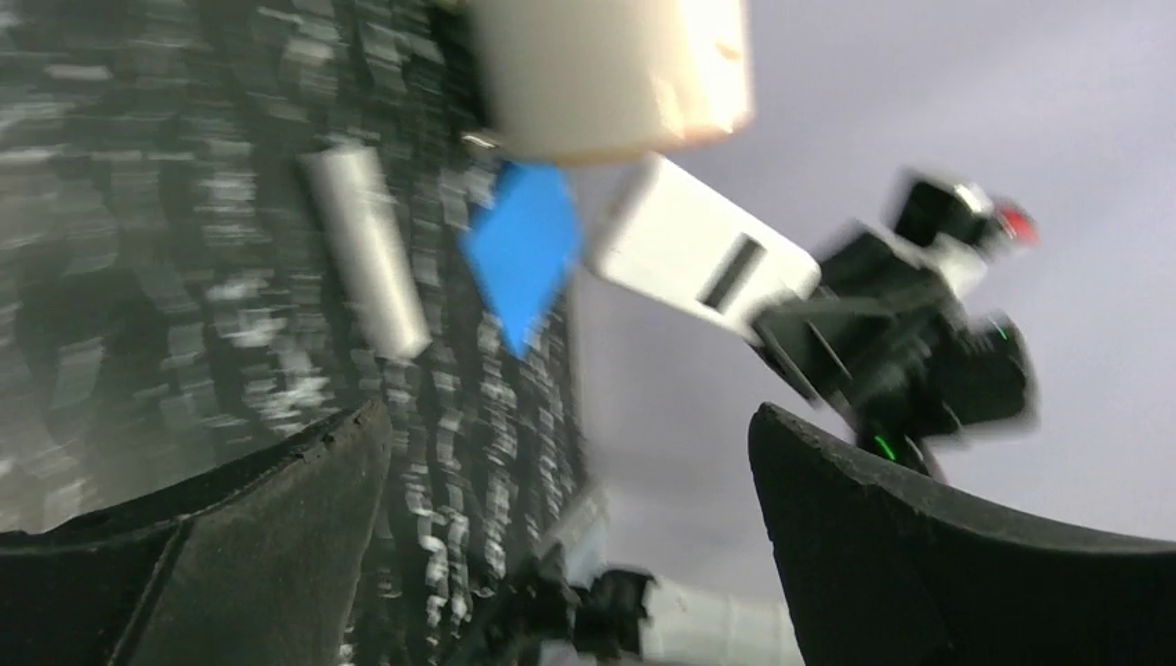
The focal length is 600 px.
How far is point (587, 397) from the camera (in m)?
0.940
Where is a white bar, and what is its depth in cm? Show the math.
Position in the image: (344, 172)
Edge pixels: (336, 148), (406, 358)
Span in pixels = sqrt((406 - 336)**2 + (358 - 148)**2) = 221 px
Physical span ~ 15.4 cm
Distance from the camera = focal length * physical span / span in pixels = 600 * 15.4 / 221 = 41.8 cm
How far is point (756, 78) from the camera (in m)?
0.786
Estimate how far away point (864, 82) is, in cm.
74.3
